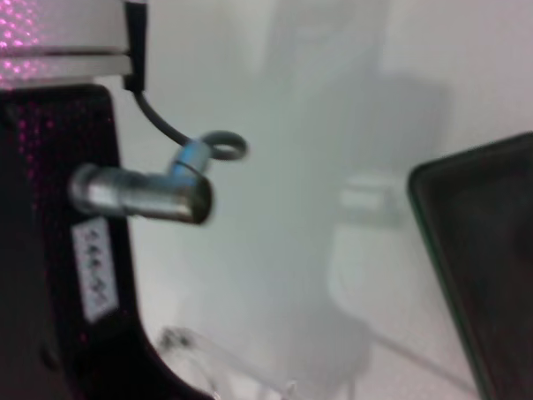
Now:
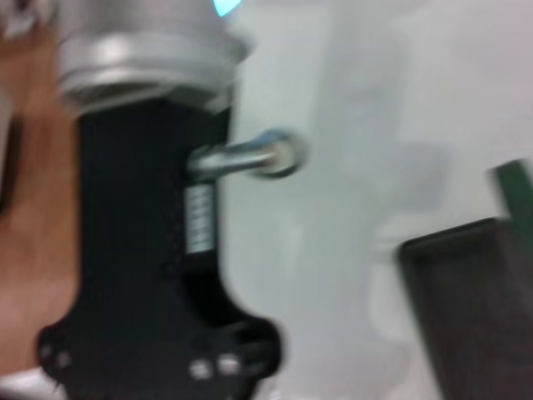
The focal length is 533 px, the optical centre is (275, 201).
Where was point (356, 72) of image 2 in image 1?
out of view
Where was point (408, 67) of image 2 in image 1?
out of view
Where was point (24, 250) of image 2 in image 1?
out of view
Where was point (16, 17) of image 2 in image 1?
out of view
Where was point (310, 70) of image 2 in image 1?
out of view
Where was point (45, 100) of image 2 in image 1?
out of view
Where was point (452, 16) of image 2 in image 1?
out of view
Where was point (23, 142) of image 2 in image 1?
out of view
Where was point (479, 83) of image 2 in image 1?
out of view
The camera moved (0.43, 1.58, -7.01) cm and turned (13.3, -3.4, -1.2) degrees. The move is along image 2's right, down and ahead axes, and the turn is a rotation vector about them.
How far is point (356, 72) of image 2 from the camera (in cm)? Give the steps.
Match in image 1: out of view, so can't triangulate
Depth by eye ~ 40.4 cm
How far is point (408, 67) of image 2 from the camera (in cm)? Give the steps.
Match in image 1: out of view, so can't triangulate
Depth by eye ~ 39.7 cm
